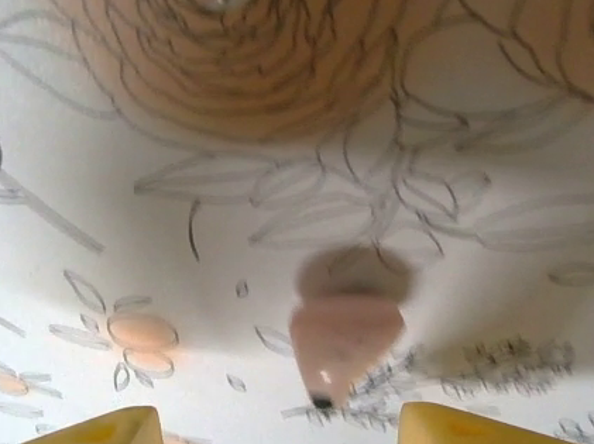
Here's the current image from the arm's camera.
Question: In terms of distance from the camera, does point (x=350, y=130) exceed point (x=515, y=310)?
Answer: no

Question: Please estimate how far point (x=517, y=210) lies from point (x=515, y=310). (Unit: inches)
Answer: 0.8 in

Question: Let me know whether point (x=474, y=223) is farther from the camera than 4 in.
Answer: no

